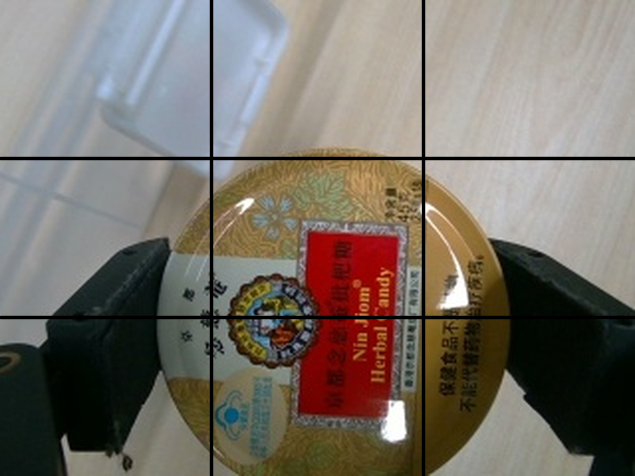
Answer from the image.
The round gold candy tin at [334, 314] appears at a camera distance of 0.08 meters.
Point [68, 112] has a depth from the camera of 0.21 meters.
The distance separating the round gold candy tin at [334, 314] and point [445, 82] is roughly 0.18 meters.
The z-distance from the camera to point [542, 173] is 0.22 meters.
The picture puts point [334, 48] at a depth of 0.22 meters.
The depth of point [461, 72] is 0.22 meters.
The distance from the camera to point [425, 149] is 0.22 meters.
